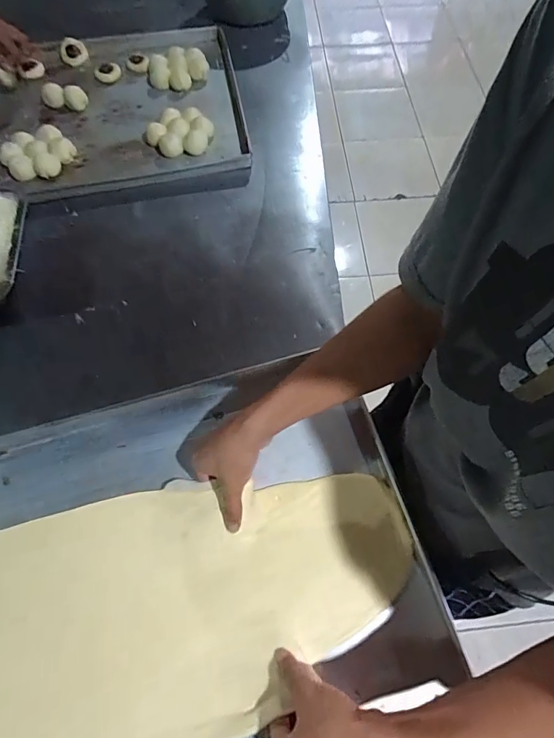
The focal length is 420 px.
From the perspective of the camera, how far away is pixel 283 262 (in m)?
0.674

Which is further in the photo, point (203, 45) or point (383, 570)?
point (203, 45)

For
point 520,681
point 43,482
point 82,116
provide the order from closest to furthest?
point 520,681, point 43,482, point 82,116

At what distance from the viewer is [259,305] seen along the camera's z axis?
0.649 m

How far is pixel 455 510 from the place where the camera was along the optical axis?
1.477 ft

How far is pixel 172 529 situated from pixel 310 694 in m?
0.224

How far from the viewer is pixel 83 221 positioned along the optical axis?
71.4cm

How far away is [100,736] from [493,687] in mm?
379

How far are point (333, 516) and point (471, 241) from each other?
356 mm

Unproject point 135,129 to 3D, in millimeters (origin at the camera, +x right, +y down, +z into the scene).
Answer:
(-269, -465, 802)

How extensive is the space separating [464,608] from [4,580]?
0.579 meters

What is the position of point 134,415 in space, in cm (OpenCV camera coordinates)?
(-18.8, 5.9, 58.3)

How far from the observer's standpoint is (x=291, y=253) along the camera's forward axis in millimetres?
682

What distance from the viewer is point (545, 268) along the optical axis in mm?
248

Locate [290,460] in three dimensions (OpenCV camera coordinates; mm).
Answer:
(19, 115, 550)

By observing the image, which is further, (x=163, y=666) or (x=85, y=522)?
(x=85, y=522)

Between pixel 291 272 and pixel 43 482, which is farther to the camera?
pixel 291 272

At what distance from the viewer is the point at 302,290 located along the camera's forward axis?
2.155 feet

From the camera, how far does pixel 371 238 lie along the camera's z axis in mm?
1711

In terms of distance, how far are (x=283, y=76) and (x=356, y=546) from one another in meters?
0.932

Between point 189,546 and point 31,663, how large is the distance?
0.616 feet

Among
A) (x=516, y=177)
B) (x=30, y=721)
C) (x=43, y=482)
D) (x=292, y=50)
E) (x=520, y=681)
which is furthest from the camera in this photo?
(x=292, y=50)

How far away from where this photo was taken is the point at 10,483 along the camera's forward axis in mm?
561
